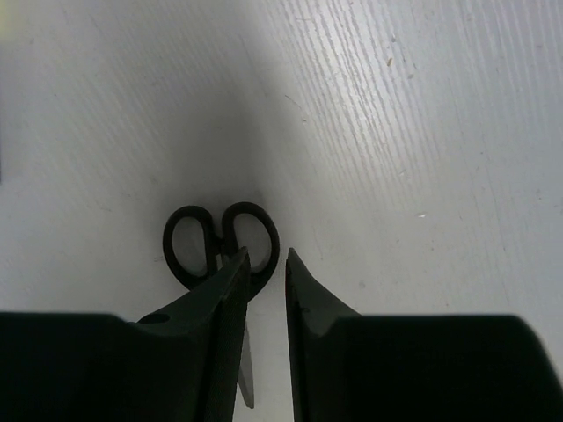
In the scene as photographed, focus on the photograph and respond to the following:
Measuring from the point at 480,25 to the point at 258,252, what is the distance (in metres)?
0.15

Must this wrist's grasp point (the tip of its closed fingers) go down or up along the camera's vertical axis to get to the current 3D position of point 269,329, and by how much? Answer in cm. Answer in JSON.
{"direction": "down", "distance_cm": 5.6}

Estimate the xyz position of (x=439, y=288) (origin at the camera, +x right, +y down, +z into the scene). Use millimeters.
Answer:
(96, 44, 209)

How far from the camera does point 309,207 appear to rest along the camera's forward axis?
0.19 meters

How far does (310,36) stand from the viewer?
0.511ft

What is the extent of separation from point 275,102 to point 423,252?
11.9 cm

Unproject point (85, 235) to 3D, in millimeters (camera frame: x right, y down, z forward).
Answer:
(-111, 11, 194)

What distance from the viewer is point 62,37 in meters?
0.15

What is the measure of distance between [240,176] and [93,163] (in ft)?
0.25

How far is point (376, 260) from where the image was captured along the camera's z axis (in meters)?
0.20

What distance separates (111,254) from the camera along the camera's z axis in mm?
199

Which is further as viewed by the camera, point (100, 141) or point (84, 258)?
point (84, 258)

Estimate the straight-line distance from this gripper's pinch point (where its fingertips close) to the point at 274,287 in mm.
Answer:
64

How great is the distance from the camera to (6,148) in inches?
6.89

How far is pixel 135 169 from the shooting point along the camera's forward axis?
179 millimetres

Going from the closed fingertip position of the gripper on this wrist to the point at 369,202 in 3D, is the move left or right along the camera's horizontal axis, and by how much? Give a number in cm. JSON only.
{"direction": "right", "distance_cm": 5.4}

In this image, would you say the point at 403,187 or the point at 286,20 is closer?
the point at 286,20

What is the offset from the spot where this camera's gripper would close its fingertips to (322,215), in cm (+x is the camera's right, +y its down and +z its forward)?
(2.9, -1.7, 4.0)

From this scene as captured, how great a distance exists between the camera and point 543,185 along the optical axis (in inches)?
7.23

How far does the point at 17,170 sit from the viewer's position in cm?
18.0

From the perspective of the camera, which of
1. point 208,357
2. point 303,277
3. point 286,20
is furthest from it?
point 286,20

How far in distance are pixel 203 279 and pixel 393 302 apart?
117 millimetres

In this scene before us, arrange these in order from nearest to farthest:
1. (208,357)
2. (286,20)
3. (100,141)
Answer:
1. (208,357)
2. (286,20)
3. (100,141)

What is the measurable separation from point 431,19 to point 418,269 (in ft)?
0.43

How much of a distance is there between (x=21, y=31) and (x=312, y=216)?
0.16 meters

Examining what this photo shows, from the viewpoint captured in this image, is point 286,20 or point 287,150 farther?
point 287,150

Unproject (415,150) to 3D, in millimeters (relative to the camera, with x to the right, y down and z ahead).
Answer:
(69, -34, 176)
